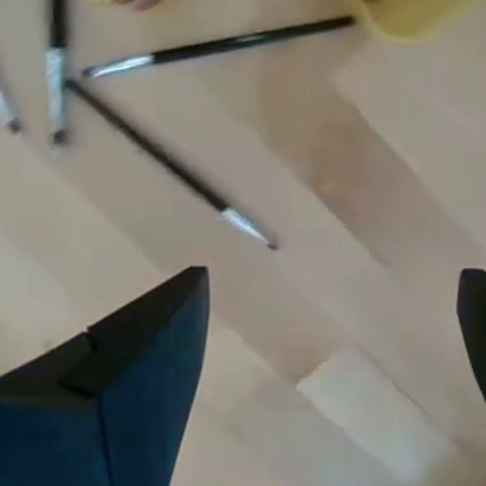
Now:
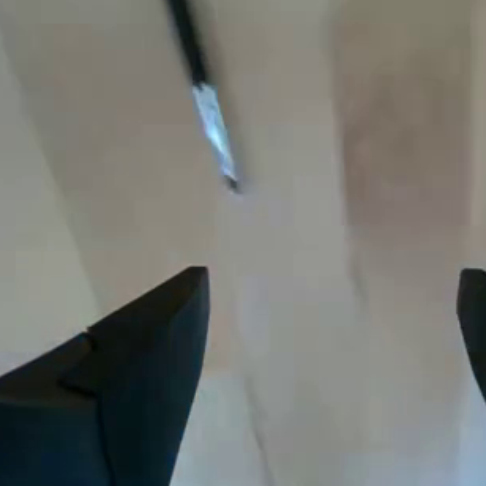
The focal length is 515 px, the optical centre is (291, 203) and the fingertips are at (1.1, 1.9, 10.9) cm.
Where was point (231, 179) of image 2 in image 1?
[270, 245]
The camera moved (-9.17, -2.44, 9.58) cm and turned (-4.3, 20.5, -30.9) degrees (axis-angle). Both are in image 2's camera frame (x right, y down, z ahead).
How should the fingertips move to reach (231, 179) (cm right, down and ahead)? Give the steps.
Same point in image 1: (270, 245)
Lens distortion: small
Corrected for the turn = (270, 245) rotated by (4.3, -20.5, 30.9) degrees = (74, 140)
Shift in x = 74 − 231 = -157 px
Pixels from centre = 74 − 291 = -217 px
Depth = (focal length × move right − pixels from centre × move ahead) ÷ shift = (515 × (-9.17) − (-217) × 9.58) ÷ (-157) = (-4722.55 − (-2078.86)) ÷ (-157) = -2643.69 ÷ (-157) = 16.8 cm
Right of the camera = (x − centre x) × depth ÷ focal length = (231 − 291) × 16.8 ÷ 515 = -2.0 cm
Down from the camera = (y − centre y) × depth ÷ focal length = (179 − 203) × 16.8 ÷ 515 = -0.8 cm
From the fingertips = (right, down, depth) − fingertips = (-2.0, -0.8, 16.8) − (1.1, 1.9, 10.9) = (-3.1, -2.7, 5.9) cm
Between the fingers? no
